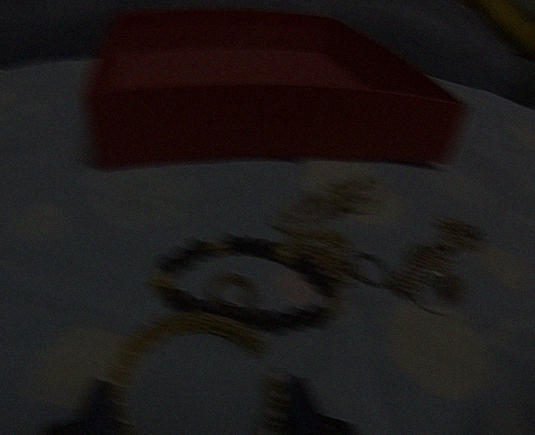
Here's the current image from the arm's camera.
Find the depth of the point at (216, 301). 14.6 cm
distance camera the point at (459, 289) 17.1 cm
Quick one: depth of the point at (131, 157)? 20.7 cm
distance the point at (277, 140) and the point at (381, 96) 7.0 cm
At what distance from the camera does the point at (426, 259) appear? 18.5 cm
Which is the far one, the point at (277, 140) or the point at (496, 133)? the point at (496, 133)
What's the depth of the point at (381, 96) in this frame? 22.0 cm
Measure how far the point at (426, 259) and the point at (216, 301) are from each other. 10.9 cm
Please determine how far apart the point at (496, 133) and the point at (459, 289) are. 30.5 cm
